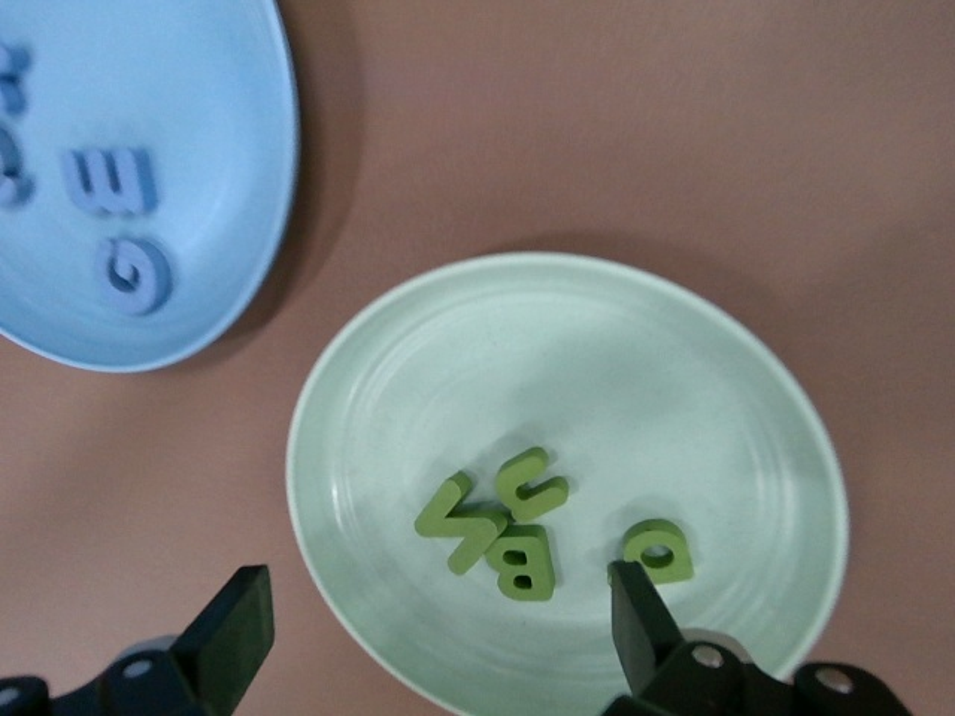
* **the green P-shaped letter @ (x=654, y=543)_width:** 0.9 inches.
